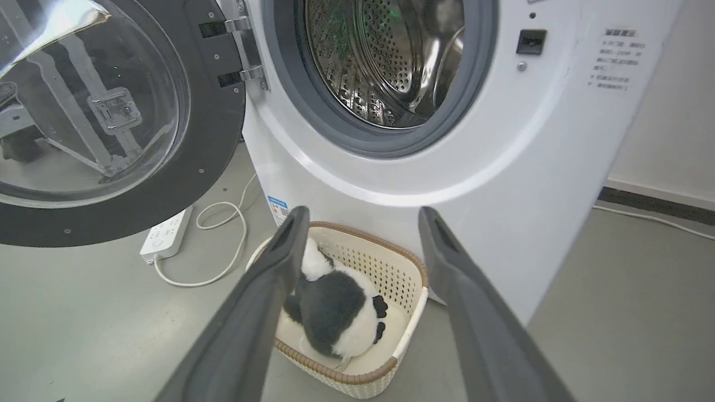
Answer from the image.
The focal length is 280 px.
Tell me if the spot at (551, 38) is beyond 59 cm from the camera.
nope
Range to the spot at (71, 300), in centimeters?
66.9 cm
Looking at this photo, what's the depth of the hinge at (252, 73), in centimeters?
46.4 cm
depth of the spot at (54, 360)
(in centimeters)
54.0 cm
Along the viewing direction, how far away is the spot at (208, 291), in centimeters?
64.8 cm
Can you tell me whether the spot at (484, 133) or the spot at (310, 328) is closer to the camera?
the spot at (484, 133)
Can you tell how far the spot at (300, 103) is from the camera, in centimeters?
46.7 cm
